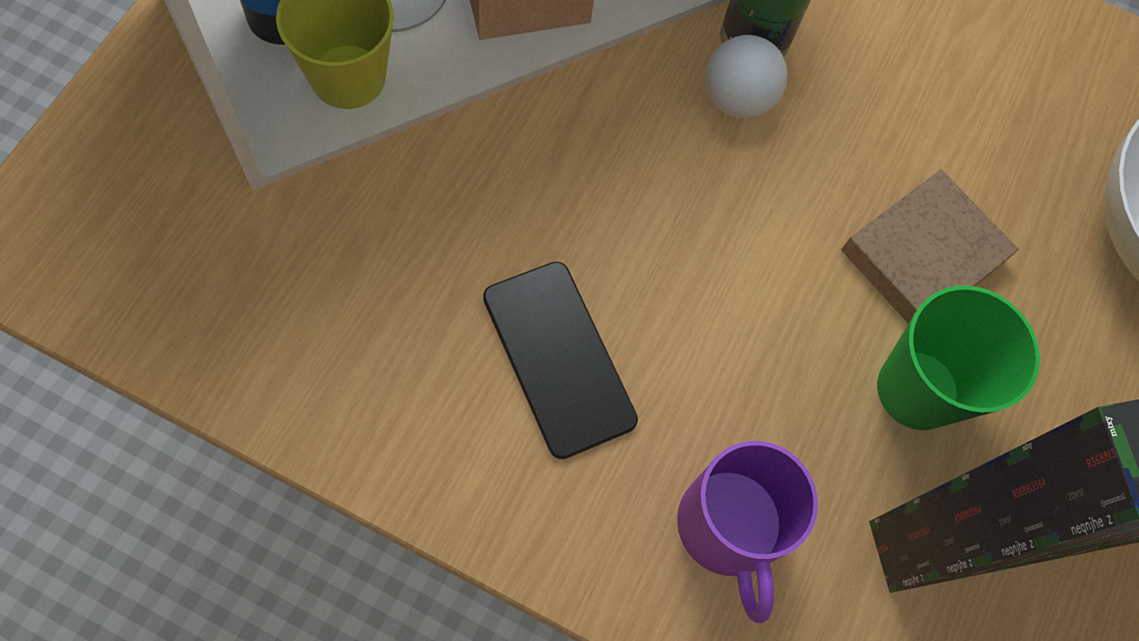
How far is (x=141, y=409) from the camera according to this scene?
1.686 metres

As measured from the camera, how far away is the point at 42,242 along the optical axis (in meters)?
0.813

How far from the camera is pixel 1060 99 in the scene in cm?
92.9

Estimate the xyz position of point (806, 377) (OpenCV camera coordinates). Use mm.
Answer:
(183, 44, 822)

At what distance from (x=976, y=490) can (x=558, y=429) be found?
0.973 ft

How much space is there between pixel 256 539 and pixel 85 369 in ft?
2.978

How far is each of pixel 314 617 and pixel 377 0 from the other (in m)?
1.068

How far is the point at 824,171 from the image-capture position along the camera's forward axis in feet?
2.909

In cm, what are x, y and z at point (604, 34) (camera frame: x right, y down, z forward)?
(2.9, -24.4, 90.4)

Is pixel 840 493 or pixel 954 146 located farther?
pixel 954 146

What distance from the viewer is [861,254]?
2.752 ft

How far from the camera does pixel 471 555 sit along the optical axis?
0.756 metres

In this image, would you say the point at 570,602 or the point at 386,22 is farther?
the point at 386,22

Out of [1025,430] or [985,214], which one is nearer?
[1025,430]

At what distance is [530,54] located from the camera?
892 millimetres

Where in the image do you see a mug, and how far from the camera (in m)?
(749, 516), 0.777 m

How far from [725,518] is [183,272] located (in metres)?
0.449

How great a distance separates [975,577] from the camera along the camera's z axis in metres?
0.777
